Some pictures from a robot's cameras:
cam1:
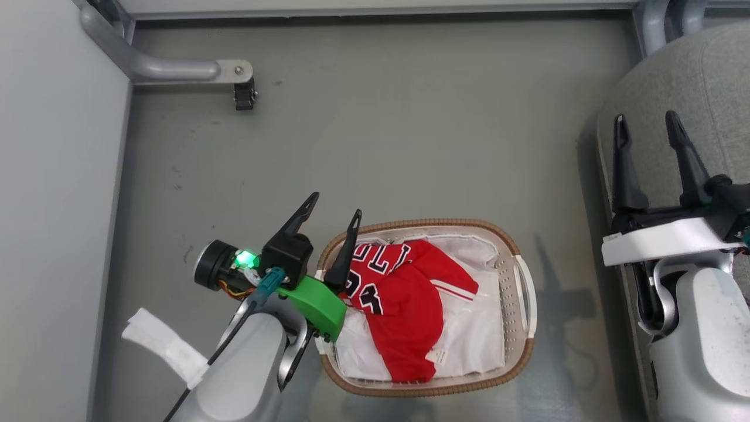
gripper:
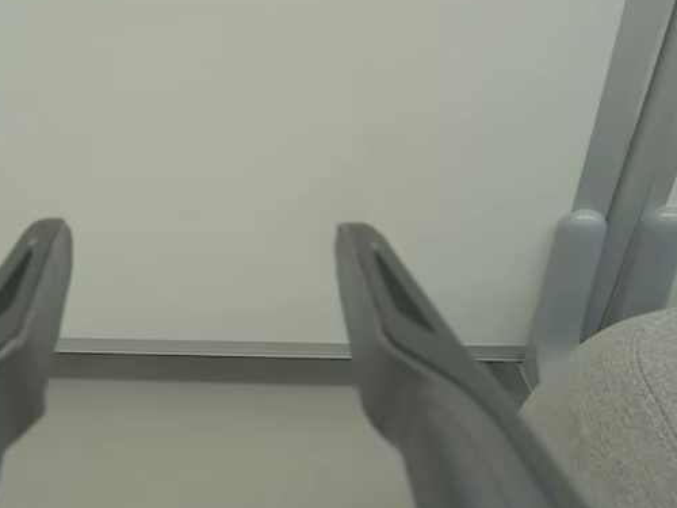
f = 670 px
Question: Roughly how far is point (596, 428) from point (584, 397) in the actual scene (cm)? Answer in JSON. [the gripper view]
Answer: {"answer_cm": 1.9}

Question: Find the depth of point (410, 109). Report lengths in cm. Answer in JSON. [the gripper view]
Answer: {"answer_cm": 52.4}

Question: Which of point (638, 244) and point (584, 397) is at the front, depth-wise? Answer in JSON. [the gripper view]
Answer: {"answer": "point (584, 397)"}

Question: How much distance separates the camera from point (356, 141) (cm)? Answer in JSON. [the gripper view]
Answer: {"answer_cm": 53.4}

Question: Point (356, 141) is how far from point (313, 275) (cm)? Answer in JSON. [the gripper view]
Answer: {"answer_cm": 13.4}

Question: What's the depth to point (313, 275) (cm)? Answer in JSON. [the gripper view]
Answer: {"answer_cm": 60.6}

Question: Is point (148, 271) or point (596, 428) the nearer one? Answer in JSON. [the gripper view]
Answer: {"answer": "point (596, 428)"}

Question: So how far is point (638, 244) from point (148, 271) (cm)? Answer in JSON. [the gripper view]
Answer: {"answer_cm": 40.6}

